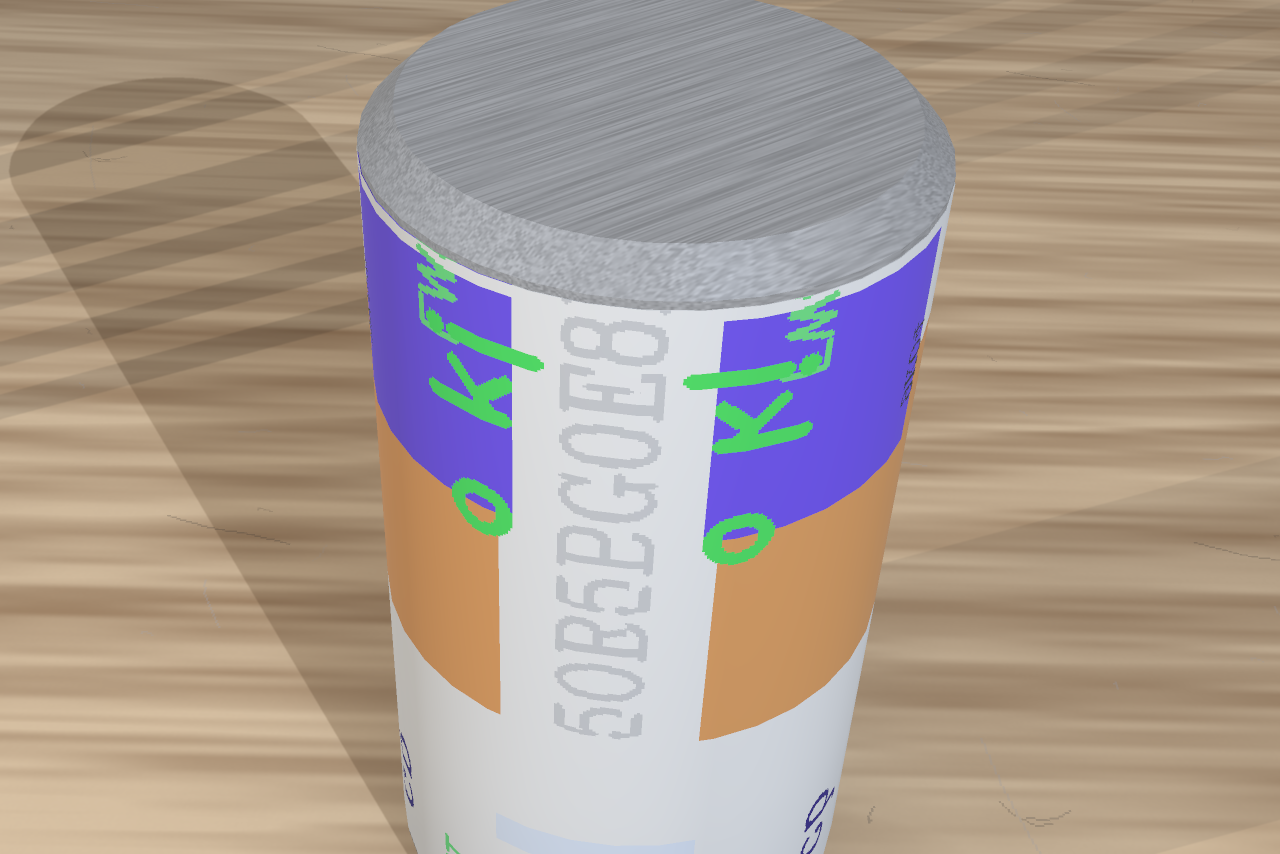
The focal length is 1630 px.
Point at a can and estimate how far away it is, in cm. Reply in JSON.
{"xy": [640, 413], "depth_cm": 16.3}
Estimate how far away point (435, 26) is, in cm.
46.2
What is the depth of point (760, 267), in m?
0.157
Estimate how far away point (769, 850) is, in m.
0.220
